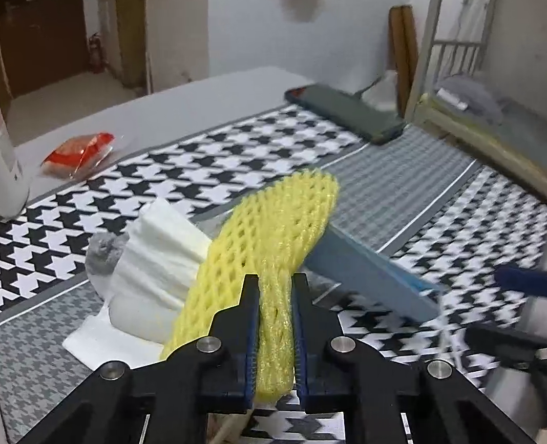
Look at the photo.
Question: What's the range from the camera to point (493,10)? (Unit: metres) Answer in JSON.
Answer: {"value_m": 1.29}

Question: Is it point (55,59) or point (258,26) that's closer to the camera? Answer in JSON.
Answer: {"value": "point (258,26)"}

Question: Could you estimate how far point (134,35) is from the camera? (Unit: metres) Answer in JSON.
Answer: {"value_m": 2.10}

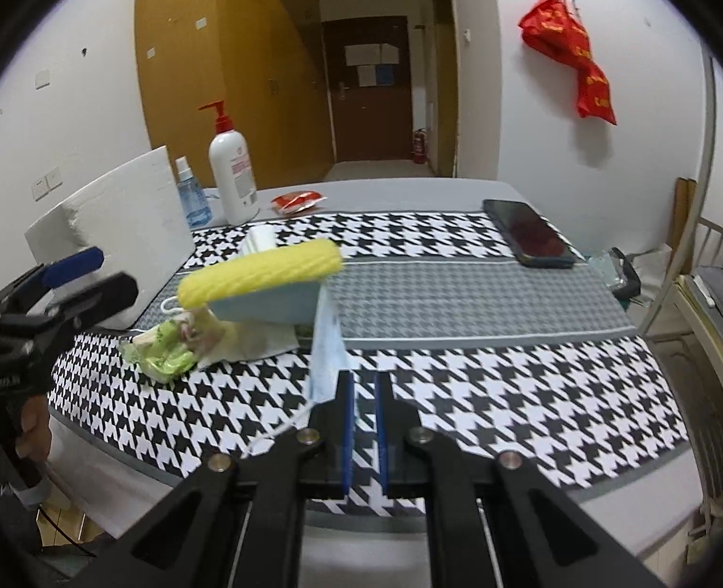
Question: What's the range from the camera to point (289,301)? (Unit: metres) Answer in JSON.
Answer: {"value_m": 0.20}

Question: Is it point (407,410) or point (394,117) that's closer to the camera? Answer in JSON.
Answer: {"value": "point (407,410)"}

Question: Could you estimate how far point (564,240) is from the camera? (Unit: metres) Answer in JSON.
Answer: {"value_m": 0.30}

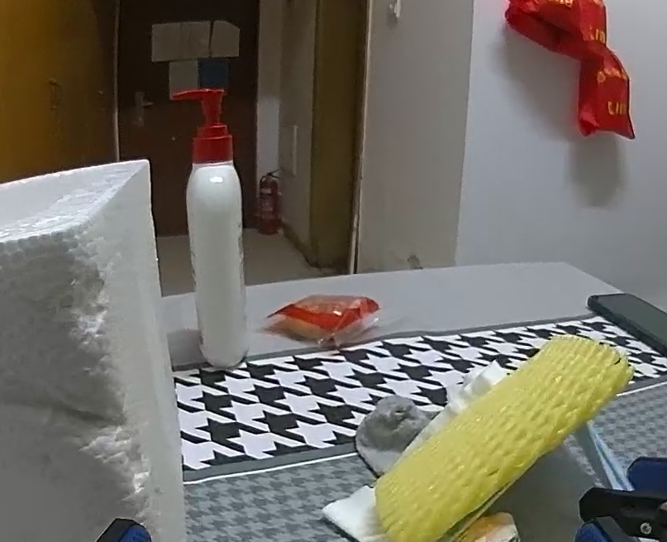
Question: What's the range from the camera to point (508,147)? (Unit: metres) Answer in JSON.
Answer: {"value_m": 1.40}

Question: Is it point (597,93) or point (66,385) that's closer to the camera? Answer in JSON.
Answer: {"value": "point (66,385)"}

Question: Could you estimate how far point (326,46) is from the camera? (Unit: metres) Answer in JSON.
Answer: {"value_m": 2.64}

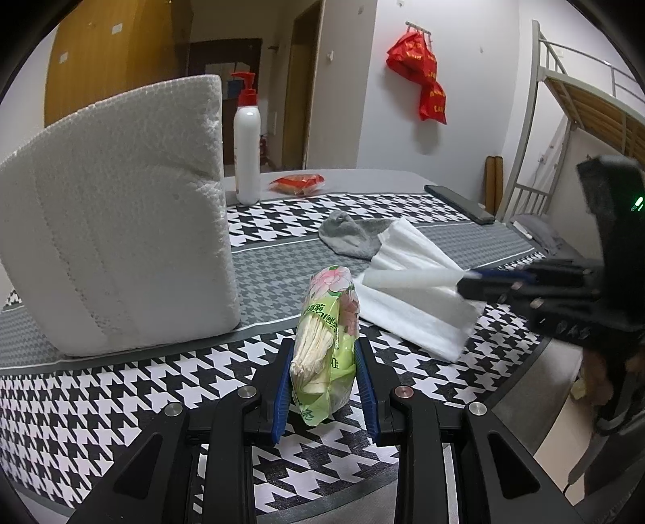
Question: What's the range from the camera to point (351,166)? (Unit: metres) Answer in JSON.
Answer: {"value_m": 1.38}

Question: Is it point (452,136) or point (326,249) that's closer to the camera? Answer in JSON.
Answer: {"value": "point (326,249)"}

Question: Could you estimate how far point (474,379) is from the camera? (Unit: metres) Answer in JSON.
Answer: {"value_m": 0.15}

